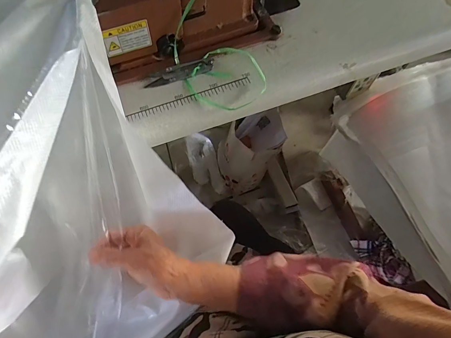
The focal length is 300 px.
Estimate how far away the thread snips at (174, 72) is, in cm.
42.9
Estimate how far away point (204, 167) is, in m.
1.137
